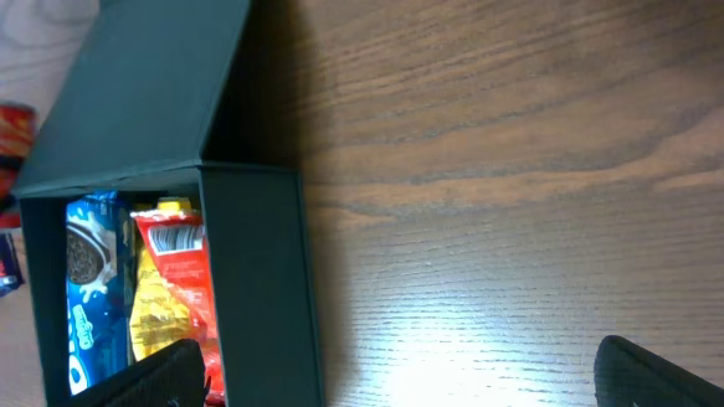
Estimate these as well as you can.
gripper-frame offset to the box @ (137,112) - 6.4 inches left, then 1.1 inches up, then 7.3 inches forward
